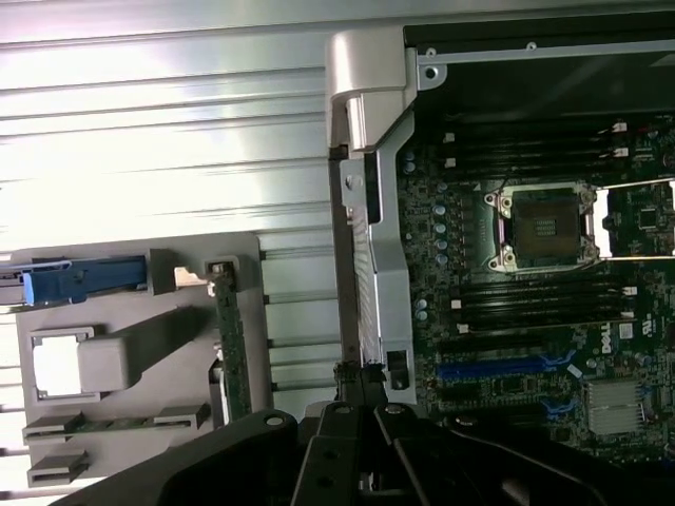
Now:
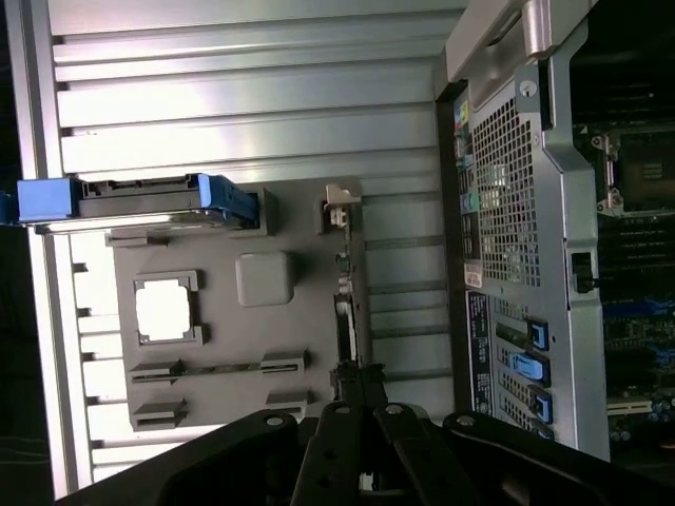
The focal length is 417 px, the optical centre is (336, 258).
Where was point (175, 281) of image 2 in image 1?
[73, 338]
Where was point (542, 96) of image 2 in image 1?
[370, 189]
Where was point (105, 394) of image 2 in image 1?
[12, 446]
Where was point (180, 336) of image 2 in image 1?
[78, 392]
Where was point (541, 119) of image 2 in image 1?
[368, 212]
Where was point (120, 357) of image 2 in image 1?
[24, 410]
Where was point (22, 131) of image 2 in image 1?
out of view
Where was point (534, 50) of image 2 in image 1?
[356, 146]
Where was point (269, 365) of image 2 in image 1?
[163, 421]
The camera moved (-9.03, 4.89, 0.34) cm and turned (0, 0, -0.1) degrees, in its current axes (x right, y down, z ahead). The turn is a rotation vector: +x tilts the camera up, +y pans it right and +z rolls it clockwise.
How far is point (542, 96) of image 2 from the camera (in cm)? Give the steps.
In image 1: (370, 189)
Lens distortion: small
Without the rotation = (370, 189) rotated by (0, 0, 0.1) degrees = (370, 189)
Shift in x = 370 − 542 = -172 px
Pixels from centre = 370 − 336 = 34 px
Depth = (focal length × move right − pixels from centre × move ahead) / shift = (417 × (-9.03) − 34 × 0.34) / (-172) = (-3765.51 − 11.56) / (-172) = -3777.07 / (-172) = 22.0 cm
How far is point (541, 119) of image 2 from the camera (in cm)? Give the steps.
In image 1: (368, 212)
Lens distortion: small
Without the rotation = (368, 212) rotated by (0, 0, 0.1) degrees = (368, 212)
Shift in x = 368 − 541 = -173 px
Pixels from centre = 368 − 336 = 32 px
Depth = (focal length × move right − pixels from centre × move ahead) / shift = (417 × (-9.03) − 32 × 0.34) / (-173) = (-3765.51 − 10.88) / (-173) = -3776.39 / (-173) = 21.8 cm
